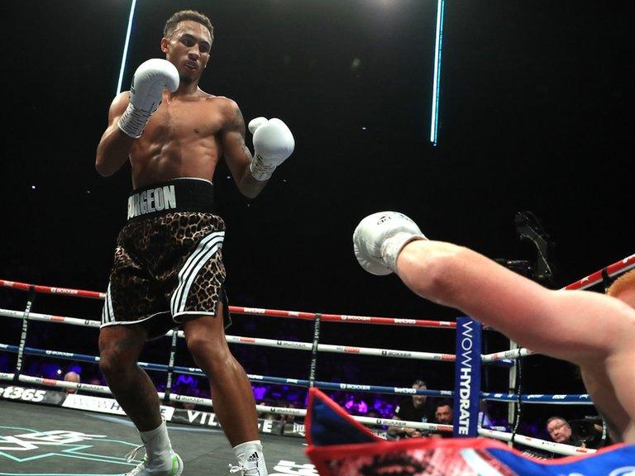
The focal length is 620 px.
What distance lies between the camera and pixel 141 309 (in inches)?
79.1

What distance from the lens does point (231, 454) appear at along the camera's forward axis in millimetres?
2864

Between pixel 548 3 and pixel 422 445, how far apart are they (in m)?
8.71

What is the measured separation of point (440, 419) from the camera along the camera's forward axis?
5.26m

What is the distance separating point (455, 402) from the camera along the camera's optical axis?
3.56m

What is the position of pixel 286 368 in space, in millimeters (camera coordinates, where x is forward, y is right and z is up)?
(10428, -523, -2216)

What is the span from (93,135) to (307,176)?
132 inches

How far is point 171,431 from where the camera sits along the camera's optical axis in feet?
12.1

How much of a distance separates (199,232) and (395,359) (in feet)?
30.4

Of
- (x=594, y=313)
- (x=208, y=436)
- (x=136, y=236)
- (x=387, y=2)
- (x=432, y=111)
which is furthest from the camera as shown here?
(x=432, y=111)

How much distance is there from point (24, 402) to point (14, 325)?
19.5 ft

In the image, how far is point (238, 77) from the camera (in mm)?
9107

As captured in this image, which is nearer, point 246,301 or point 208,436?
point 208,436

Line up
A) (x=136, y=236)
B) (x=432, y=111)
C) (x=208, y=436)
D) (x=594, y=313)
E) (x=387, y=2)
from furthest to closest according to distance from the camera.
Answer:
(x=432, y=111)
(x=387, y=2)
(x=208, y=436)
(x=136, y=236)
(x=594, y=313)

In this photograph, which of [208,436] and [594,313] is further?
[208,436]

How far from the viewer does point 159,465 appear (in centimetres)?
198

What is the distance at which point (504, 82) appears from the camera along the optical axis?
30.2 feet

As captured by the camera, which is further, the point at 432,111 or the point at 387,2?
the point at 432,111

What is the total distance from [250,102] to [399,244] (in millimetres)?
8761

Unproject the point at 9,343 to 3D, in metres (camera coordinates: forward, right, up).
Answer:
(9.80, -4.87, -1.67)

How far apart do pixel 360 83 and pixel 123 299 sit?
7.74m

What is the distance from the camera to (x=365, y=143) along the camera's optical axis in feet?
32.2

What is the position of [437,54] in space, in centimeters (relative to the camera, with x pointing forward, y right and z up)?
(883, 173, 263)
